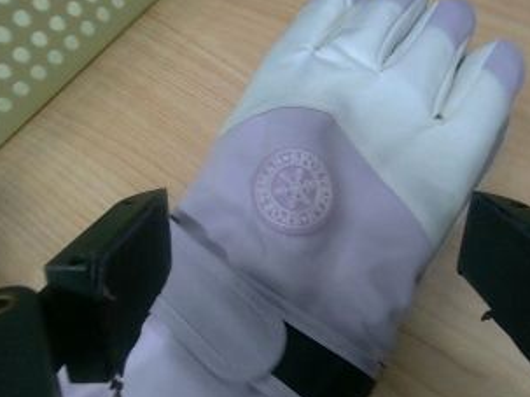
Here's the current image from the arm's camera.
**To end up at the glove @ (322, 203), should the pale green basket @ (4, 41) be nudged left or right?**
Right

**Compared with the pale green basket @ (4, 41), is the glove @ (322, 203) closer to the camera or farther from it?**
Closer

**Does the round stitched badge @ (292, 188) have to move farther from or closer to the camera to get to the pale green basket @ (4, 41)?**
Farther

